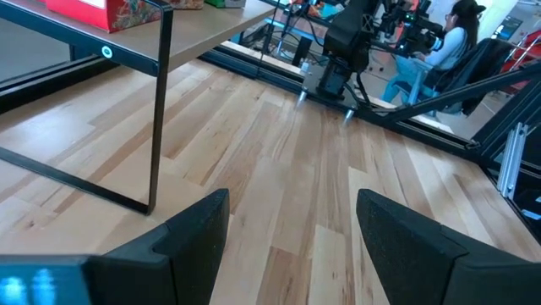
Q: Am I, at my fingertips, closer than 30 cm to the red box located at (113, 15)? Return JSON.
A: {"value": true}
